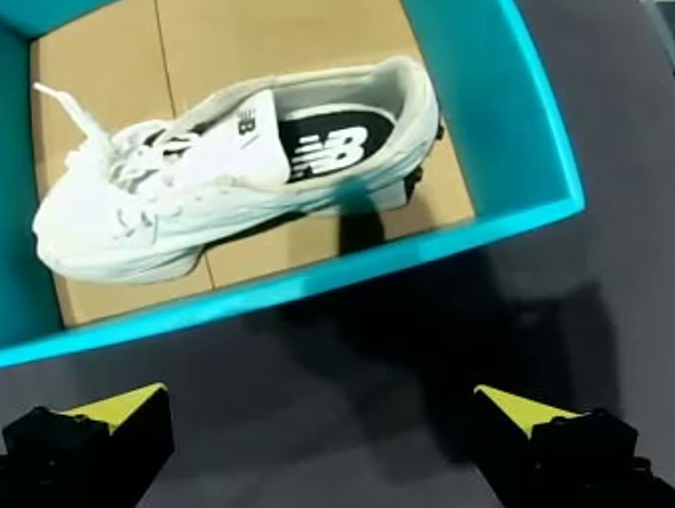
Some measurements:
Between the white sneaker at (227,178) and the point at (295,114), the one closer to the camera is the white sneaker at (227,178).
